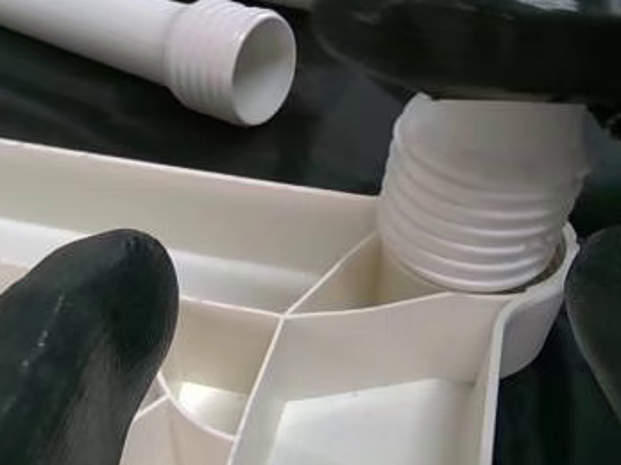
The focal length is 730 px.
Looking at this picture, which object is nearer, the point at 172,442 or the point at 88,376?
the point at 88,376

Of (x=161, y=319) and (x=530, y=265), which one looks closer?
(x=161, y=319)

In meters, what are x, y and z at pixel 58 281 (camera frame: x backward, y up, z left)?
(-0.075, -0.005, 0.026)

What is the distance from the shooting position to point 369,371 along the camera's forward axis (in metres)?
0.186

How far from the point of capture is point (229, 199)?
21.6cm

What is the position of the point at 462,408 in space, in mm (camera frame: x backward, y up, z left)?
(-183, -45, -38)

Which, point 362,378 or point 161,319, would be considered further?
point 362,378

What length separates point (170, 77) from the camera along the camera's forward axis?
0.299 metres

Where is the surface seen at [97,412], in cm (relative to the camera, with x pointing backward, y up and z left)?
(-7.1, -1.8, 2.1)

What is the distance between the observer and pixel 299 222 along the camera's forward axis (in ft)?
0.703

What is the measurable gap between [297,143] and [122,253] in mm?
214

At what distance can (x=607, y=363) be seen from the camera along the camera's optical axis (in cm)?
9.0

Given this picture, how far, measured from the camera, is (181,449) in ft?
0.560

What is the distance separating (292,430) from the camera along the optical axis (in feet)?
0.596

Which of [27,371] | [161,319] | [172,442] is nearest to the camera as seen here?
[27,371]

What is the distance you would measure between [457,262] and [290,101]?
0.169 meters

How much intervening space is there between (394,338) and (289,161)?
122 millimetres

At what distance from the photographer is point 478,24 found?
10.7cm

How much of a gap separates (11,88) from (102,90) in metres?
0.044

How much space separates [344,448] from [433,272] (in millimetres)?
48

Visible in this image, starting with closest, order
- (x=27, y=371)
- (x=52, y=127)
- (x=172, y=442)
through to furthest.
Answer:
1. (x=27, y=371)
2. (x=172, y=442)
3. (x=52, y=127)

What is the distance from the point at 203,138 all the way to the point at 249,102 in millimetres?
24

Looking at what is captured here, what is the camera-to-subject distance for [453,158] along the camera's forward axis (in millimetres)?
159
